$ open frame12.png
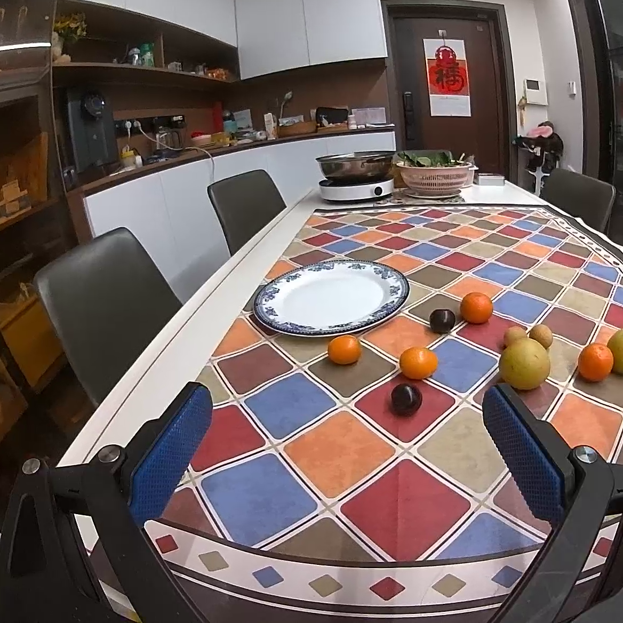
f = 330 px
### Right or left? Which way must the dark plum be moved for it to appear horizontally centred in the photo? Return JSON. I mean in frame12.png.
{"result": "left"}

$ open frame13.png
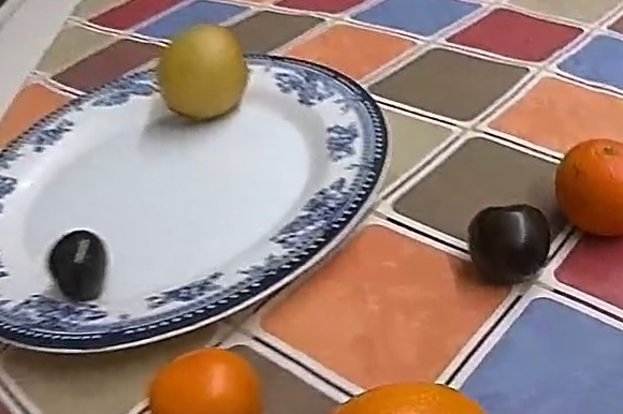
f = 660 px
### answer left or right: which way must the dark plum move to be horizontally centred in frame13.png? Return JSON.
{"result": "left"}

